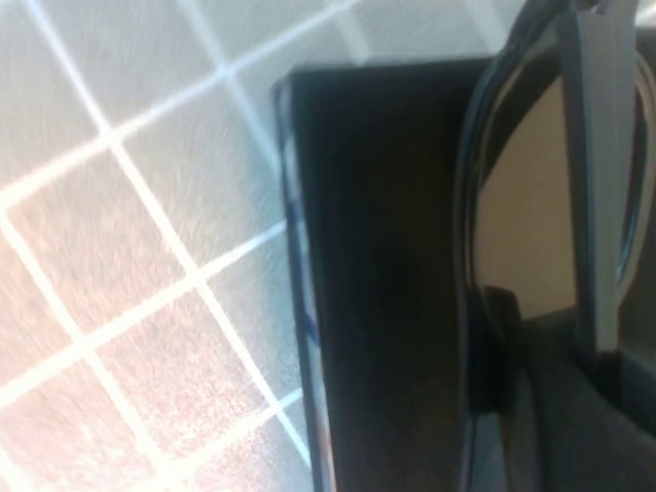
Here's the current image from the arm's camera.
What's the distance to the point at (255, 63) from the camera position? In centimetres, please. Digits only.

19.2

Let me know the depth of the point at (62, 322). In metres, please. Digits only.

0.189

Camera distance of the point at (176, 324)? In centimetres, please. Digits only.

19.3

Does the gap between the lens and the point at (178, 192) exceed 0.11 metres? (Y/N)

Y

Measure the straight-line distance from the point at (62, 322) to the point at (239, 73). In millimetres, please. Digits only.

94

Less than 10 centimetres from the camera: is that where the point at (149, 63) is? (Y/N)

N

